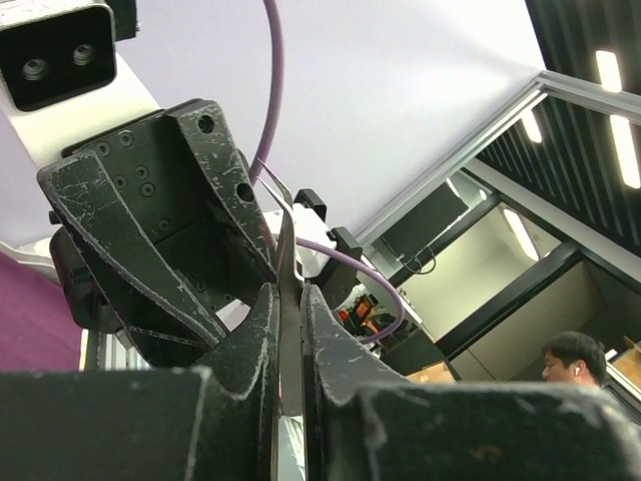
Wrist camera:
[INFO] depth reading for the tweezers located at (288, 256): 14.6 cm
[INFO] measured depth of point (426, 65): 79.7 cm
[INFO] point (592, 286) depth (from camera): 422.3 cm
